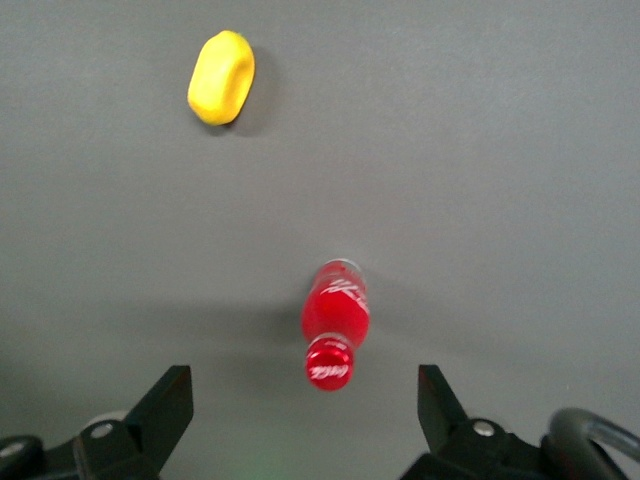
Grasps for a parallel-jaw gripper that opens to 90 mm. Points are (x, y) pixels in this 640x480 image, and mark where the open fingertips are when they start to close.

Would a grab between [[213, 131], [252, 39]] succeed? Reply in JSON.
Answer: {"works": true}

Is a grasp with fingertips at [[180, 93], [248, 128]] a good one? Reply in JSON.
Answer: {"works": true}

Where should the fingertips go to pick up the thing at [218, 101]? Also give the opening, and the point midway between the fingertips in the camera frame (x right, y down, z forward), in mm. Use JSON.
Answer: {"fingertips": [[189, 108], [260, 50]], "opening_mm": 84, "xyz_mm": [-92, -147, 351]}

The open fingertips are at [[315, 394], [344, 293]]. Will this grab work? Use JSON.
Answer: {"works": true}

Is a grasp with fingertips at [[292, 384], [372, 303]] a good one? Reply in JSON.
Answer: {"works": true}

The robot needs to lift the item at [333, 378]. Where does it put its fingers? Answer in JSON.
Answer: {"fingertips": [[291, 342], [370, 350]]}

